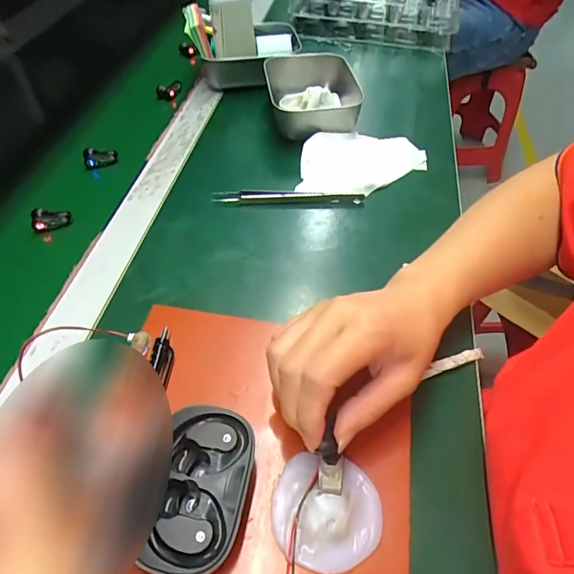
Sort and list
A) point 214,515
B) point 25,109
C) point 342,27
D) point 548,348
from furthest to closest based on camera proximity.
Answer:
point 25,109
point 342,27
point 548,348
point 214,515

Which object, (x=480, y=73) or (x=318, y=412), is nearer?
(x=318, y=412)

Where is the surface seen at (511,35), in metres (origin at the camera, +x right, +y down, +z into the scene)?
(0.626, -0.701, 1.265)

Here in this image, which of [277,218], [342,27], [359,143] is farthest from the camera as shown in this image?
[342,27]

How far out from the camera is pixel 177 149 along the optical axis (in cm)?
50.2

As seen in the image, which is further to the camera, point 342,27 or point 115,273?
point 342,27

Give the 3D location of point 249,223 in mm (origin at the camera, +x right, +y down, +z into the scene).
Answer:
(-36, -60, 429)

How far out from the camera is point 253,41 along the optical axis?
1.720 ft

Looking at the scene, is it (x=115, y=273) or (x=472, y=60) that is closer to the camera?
(x=115, y=273)

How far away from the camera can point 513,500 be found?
9.34 inches

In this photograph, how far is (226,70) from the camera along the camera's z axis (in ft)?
1.701

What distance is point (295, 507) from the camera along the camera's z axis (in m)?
0.255

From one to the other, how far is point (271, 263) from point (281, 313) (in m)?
0.054

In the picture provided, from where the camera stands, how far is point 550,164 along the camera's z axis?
37.0cm

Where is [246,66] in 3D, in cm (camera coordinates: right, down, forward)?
(-4.6, -24.8, 51.0)

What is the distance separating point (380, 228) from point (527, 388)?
21.0 cm

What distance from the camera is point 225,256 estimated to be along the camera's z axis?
40.6 centimetres

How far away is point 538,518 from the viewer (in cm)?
22.1

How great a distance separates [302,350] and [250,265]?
6.49 inches

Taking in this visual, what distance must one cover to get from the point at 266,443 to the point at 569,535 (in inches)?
6.41

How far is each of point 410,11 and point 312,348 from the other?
1.920 ft

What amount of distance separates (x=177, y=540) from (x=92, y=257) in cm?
26.3

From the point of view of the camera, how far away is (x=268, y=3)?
80.2 cm
